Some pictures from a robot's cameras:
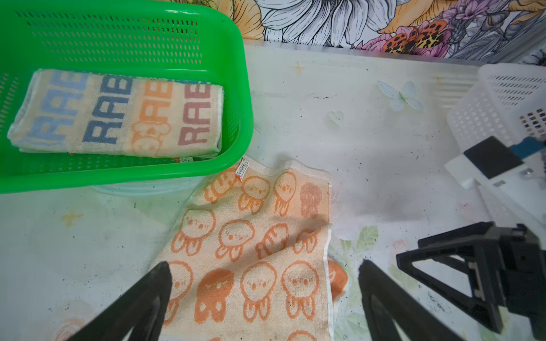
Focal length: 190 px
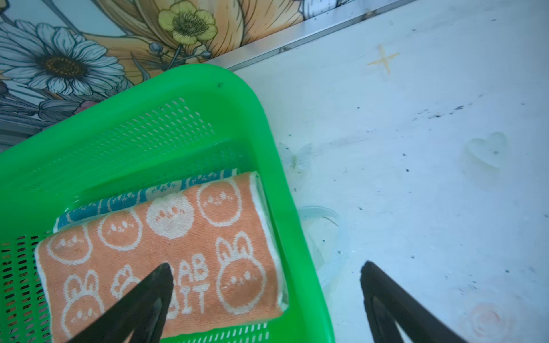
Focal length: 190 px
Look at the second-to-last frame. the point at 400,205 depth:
35 cm
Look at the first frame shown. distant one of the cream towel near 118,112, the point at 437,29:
the point at 437,29
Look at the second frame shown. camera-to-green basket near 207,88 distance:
16 cm
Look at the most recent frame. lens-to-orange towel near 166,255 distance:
20 cm
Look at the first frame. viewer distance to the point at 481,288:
16 cm
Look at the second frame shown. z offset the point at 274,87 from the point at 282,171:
11 cm
